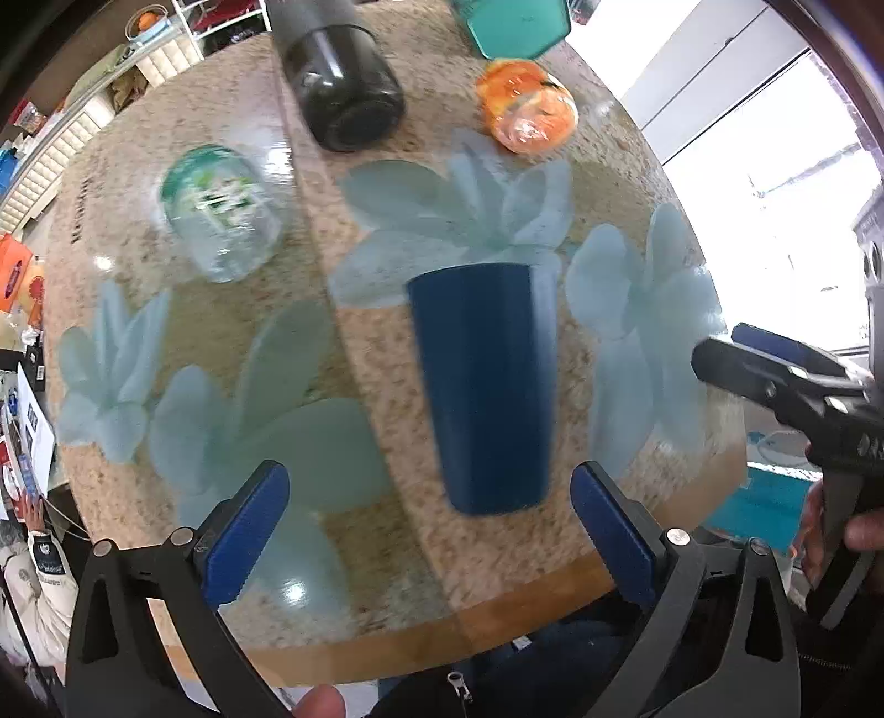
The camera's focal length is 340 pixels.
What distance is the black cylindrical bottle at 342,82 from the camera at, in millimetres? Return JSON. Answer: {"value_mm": 143}
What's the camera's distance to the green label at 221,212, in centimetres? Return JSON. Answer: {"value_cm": 13.5}
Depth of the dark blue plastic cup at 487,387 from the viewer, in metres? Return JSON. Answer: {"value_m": 0.145}
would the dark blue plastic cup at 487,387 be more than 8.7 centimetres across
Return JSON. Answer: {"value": false}
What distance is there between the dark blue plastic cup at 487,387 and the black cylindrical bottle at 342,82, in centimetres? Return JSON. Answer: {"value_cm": 19.4}
